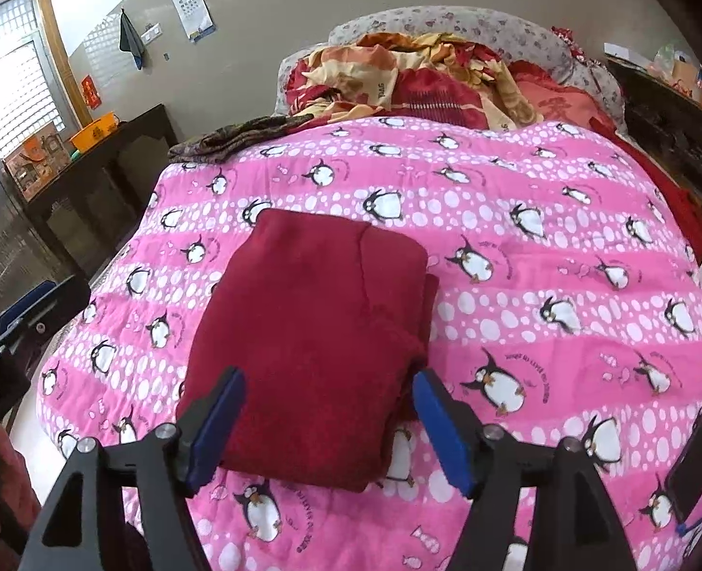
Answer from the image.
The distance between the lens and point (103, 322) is 33.0 centimeters.
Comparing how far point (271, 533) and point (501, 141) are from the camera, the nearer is point (271, 533).
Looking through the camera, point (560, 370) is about 19.7 centimeters away.
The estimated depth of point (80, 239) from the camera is 144.5 centimeters.
